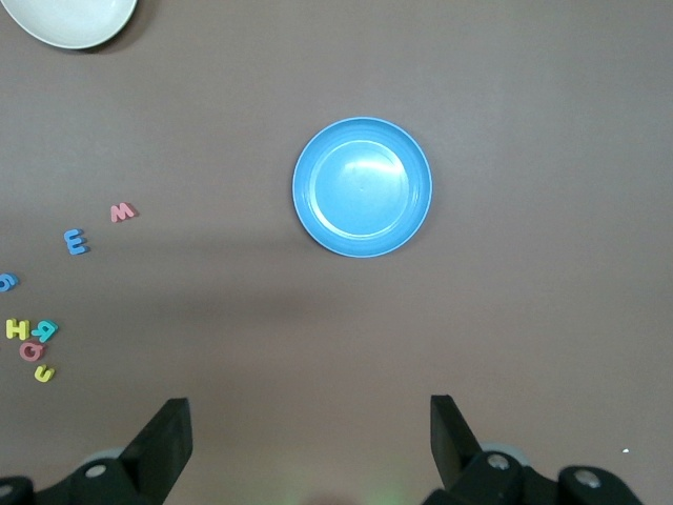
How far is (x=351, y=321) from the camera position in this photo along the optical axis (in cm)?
63.3

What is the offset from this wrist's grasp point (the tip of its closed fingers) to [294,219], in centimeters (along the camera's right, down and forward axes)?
(-5.4, -11.2, 44.4)

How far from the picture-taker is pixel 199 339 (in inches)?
25.34

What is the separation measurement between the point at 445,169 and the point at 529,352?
0.32 m

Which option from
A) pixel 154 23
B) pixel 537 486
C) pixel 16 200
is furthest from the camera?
pixel 16 200

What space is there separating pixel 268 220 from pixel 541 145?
41.0 centimetres

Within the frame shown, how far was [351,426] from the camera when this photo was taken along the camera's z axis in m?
0.67

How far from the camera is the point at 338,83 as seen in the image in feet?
1.88

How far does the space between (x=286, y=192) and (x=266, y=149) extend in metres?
0.07

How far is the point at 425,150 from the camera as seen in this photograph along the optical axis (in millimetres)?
586

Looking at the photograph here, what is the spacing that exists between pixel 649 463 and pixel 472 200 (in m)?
0.53

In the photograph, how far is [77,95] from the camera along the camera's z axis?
0.58 metres

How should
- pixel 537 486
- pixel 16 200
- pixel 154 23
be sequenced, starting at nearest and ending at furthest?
pixel 537 486 → pixel 154 23 → pixel 16 200

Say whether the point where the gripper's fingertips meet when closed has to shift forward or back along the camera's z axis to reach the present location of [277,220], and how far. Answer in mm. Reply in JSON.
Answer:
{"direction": "forward", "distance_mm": 444}

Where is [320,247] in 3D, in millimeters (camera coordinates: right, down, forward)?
(-28, -10, 614)

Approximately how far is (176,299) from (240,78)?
344mm

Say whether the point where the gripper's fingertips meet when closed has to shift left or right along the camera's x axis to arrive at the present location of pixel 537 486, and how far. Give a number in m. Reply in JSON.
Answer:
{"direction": "right", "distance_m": 0.061}

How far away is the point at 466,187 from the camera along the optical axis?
1.949ft

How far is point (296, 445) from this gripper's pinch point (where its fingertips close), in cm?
57.5

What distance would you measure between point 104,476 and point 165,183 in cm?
56.2

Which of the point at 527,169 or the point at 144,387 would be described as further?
the point at 144,387

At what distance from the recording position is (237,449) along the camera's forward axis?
26.67 inches

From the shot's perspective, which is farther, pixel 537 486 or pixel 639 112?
pixel 639 112

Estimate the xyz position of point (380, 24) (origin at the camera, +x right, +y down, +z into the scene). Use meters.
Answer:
(0.057, -0.317, 0.558)

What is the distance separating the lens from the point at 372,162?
1.921 feet

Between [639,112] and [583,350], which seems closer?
[639,112]

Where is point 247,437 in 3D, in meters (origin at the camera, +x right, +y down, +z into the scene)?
(-0.151, 0.304, 0.672)
